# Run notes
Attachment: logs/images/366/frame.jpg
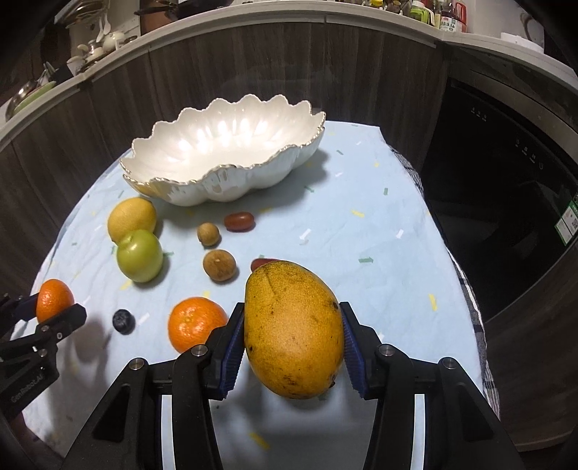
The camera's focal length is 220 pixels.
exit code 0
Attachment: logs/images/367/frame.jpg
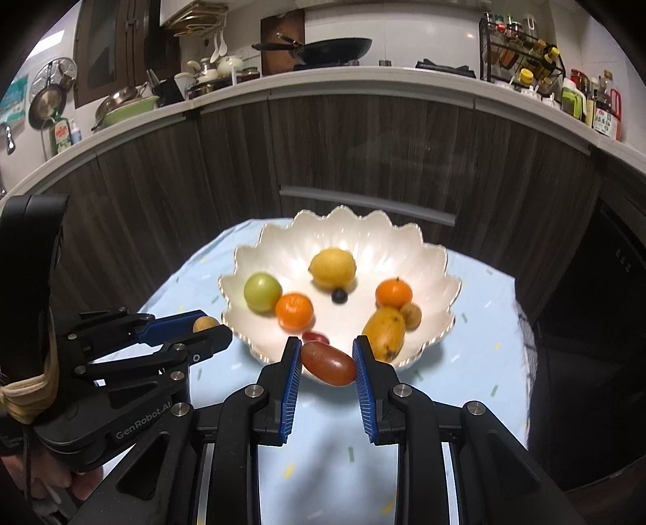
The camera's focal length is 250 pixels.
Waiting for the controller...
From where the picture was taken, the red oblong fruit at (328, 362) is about 108 mm away.
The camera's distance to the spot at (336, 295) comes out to 323 mm.
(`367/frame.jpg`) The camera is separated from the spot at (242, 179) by 855 mm.
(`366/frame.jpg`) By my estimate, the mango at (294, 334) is 85 mm from the camera.
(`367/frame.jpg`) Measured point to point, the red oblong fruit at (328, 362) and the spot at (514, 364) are 263 mm apart.
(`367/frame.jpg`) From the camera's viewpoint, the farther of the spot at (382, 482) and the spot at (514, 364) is the spot at (514, 364).
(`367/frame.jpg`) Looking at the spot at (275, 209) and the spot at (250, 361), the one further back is the spot at (275, 209).
